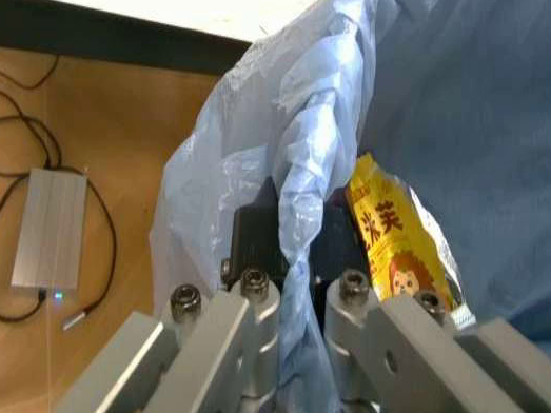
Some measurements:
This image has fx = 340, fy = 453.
Query: power brick visible? Answer yes or no.
Result: yes
Query: Distance of the surface at (85, 205) from the lens?
Result: ~89.4 centimetres
